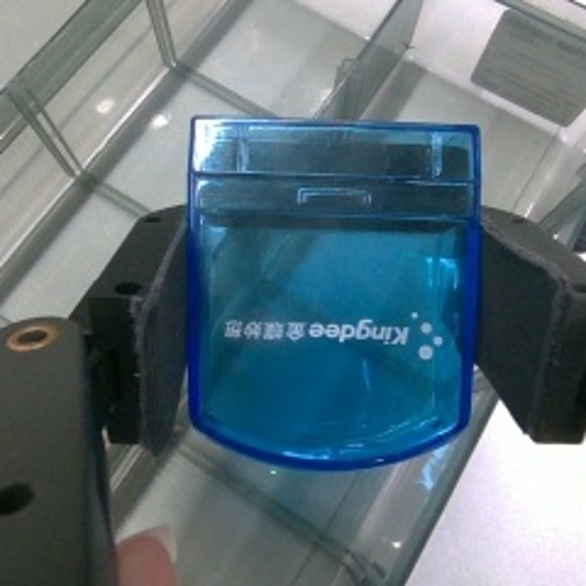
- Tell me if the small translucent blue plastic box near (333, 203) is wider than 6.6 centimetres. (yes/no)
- No.
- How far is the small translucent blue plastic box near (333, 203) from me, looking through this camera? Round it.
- The camera is 10 centimetres from the small translucent blue plastic box near (333, 203).
